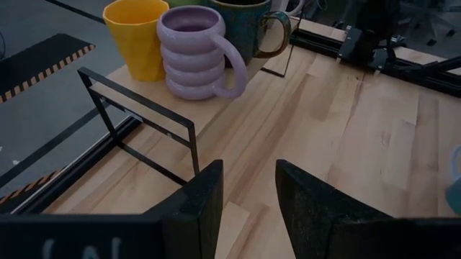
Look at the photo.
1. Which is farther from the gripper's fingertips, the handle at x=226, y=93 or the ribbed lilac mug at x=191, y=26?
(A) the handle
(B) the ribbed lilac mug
B
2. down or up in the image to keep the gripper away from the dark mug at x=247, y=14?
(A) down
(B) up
A
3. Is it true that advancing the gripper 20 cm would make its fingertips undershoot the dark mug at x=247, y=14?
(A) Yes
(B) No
A
